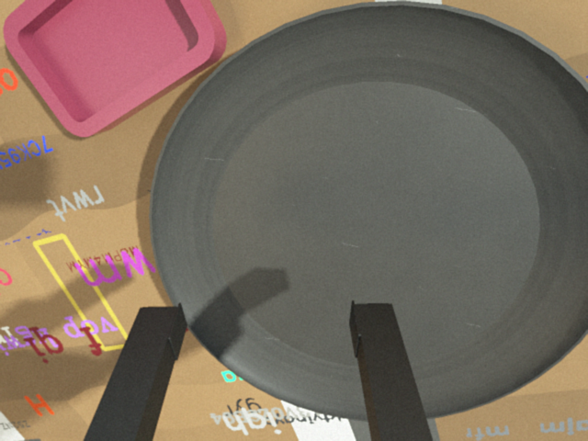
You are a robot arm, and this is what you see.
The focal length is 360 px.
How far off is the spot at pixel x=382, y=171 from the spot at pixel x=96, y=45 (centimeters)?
14
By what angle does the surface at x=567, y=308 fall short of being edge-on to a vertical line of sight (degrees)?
59
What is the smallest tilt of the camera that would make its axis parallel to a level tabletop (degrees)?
64
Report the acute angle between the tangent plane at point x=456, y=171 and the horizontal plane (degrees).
0
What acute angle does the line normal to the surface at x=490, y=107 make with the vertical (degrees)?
22
